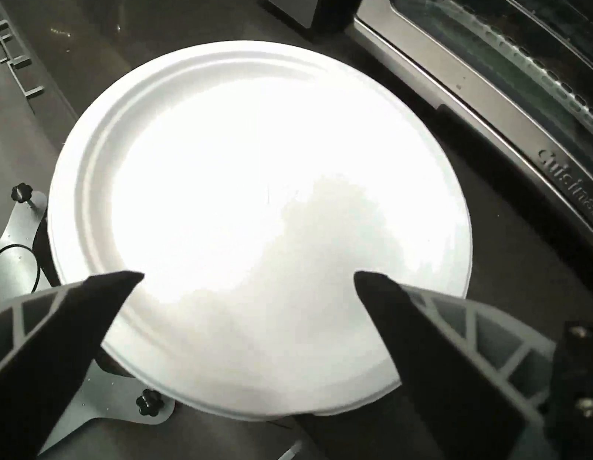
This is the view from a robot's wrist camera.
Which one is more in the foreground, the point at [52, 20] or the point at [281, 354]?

The point at [281, 354]

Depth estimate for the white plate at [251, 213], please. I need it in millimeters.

Roughly 221 millimeters

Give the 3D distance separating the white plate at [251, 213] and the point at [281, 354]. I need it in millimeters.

Roughly 84 millimeters

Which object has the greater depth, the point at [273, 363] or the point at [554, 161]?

The point at [554, 161]

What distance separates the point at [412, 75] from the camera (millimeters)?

Roughly 255 millimeters

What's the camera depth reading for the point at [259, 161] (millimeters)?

Roughly 238 millimeters

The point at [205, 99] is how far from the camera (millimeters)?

Roughly 248 millimeters

